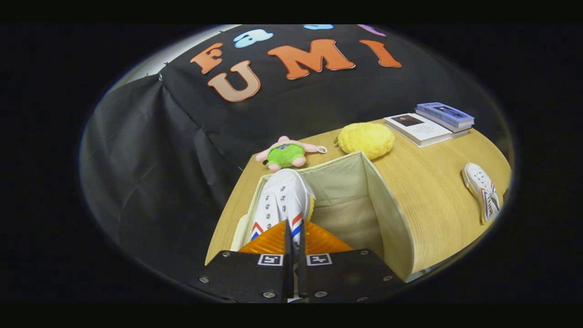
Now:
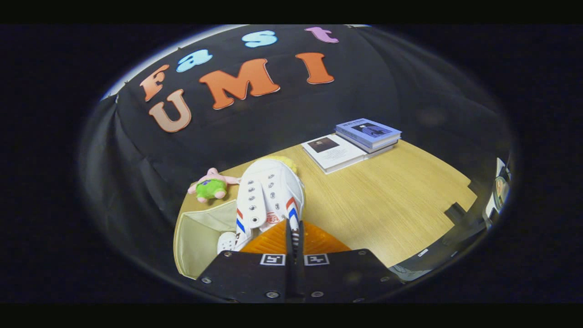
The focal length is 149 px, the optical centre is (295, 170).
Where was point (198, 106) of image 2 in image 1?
[267, 76]
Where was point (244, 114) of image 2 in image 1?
[318, 86]
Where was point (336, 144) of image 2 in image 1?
[420, 121]
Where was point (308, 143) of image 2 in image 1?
[391, 118]
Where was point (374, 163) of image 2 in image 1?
[458, 143]
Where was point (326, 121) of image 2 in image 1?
[401, 101]
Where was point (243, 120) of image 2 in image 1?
[319, 91]
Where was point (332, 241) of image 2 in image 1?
on the gripper
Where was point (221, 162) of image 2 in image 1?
[290, 135]
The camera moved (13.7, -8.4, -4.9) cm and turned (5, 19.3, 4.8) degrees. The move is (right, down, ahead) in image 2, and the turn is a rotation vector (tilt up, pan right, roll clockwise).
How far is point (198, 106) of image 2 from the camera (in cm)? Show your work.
Same point in image 1: (267, 76)
Lens distortion: too large to triangulate
Depth ≈ 59.8 cm
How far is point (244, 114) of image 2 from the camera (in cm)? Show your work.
Same point in image 1: (318, 86)
Lens distortion: too large to triangulate
Depth ≈ 69.9 cm
